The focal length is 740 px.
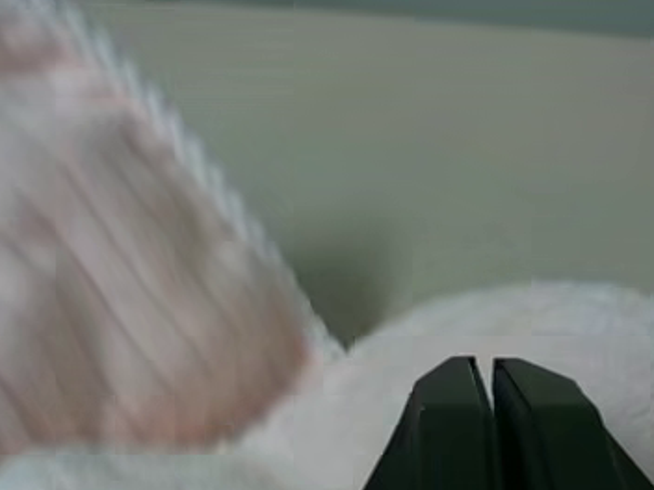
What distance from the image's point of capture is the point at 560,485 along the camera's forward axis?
0.209ft

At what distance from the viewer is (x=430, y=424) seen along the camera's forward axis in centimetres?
7.3

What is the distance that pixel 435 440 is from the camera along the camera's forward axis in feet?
0.232

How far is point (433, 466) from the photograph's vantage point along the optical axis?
67 mm

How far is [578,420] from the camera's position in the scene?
0.072m

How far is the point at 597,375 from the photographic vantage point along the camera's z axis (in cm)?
11.5

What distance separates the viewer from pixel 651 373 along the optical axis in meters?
0.117

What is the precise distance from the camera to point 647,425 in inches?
4.17
